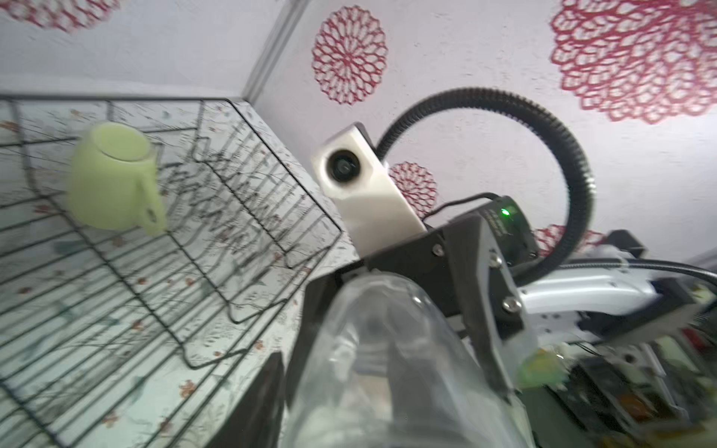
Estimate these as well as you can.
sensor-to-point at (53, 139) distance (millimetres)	342
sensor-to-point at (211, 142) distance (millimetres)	530
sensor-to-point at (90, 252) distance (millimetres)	301
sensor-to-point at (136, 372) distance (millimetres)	272
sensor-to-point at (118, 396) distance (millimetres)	254
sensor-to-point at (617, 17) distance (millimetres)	455
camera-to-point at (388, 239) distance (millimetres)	153
